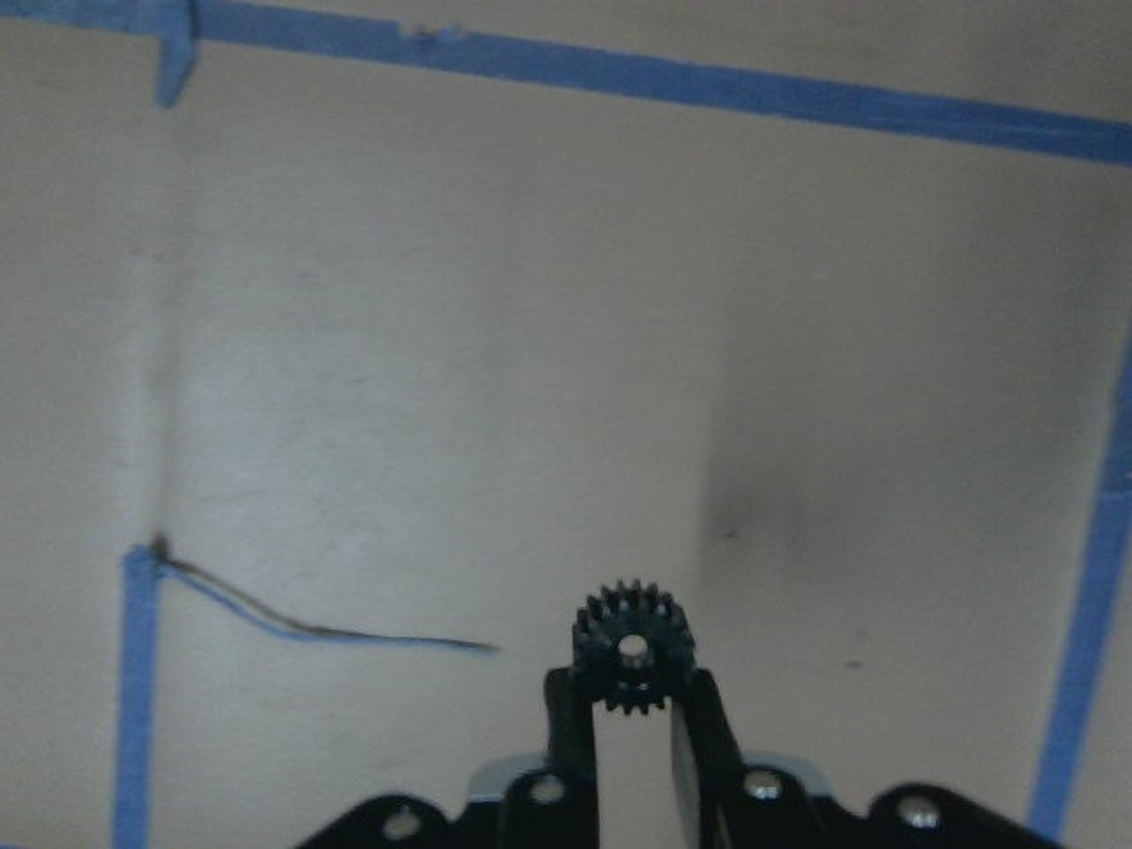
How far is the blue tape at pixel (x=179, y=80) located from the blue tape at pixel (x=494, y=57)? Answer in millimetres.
79 mm
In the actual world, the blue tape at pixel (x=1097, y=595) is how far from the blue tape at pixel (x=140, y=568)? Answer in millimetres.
253 mm
